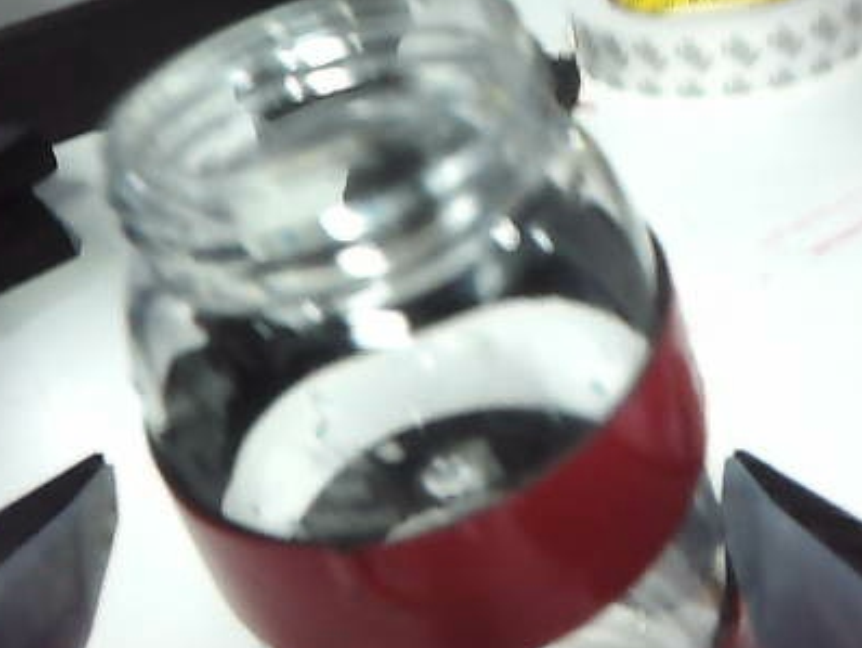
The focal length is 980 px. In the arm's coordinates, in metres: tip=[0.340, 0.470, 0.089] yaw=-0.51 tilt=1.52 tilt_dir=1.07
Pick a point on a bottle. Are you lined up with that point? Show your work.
Bottle: at (416, 382)
Where the gripper would land if lowered straight down: (305, 602)
Offset right in the image ≈ 0.014 m
Offset up in the image ≈ 0.004 m
Image right, in the arm's axes = (cos(yaw), sin(yaw)) = (cos(-0.51), sin(-0.51)) = (0.873, -0.488)
Image up, in the arm's axes = (-sin(yaw), cos(yaw)) = (0.488, 0.873)
Move = offset right × image right + offset up × image up = 0.014 × (0.873, -0.488) + 0.004 × (0.488, 0.873) = (0.014, -0.003) m
New position = tip + move = (0.340, 0.470) + (0.014, -0.003) = (0.354, 0.467) m
Length of the move = √(0.014² + (-0.003)²) = 0.014 m
Lined up (within 0.02 m)? 0.014 < 0.02, so yes
